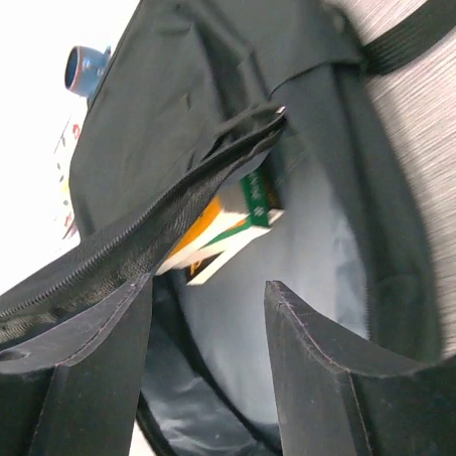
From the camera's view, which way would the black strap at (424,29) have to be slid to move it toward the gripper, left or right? Left
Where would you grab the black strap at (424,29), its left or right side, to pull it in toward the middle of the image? Left
